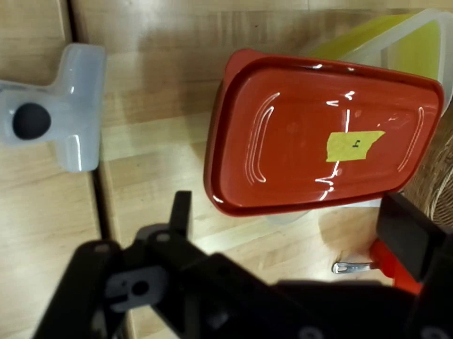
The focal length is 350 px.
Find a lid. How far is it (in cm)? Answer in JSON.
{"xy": [291, 137], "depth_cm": 24.3}
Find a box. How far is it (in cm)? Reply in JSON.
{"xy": [418, 49], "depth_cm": 34.0}
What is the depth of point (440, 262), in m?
0.10
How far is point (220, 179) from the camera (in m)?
0.23
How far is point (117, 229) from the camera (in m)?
0.30
